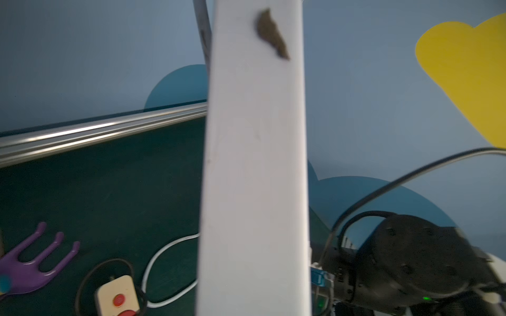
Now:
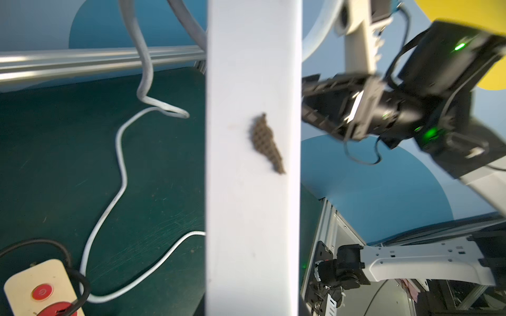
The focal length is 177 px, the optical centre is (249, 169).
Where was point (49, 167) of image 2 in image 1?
[122, 199]
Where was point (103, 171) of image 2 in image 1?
[157, 203]
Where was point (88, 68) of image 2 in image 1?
[154, 123]
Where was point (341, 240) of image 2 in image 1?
hidden
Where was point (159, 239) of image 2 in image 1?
[195, 264]
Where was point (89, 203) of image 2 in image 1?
[146, 229]
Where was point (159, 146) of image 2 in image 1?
[197, 181]
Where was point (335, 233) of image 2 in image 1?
hidden
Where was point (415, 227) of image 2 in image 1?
hidden
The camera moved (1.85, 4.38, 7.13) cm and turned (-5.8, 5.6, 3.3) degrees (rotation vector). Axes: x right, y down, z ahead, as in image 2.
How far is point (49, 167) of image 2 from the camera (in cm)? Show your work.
Same point in image 1: (122, 199)
Lens distortion: small
With the camera's turn undone = (122, 199) rotated by (5.8, -5.6, -3.3) degrees = (98, 191)
Disparity in x = 98 - 49 = 49 px
Pixels from centre = 98 - 249 = -151 px
Depth = (focal length × move right - pixels from centre × move ahead) / disparity = (177 × 1.85 - (-151) × 7.13) / 49 = (327.45 - (-1076.63)) / 49 = 1404.08 / 49 = 28.7 cm
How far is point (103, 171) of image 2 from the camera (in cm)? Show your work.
Same point in image 1: (157, 203)
Lens distortion: small
With the camera's turn undone = (157, 203) rotated by (5.8, -5.6, -3.3) degrees = (137, 192)
Disparity in x = 137 - 103 = 34 px
Pixels from centre = 137 - 249 = -112 px
Depth = (focal length × move right - pixels from centre × move ahead) / disparity = (177 × 1.85 - (-112) × 7.13) / 34 = (327.45 - (-798.56)) / 34 = 1126.01 / 34 = 33.1 cm
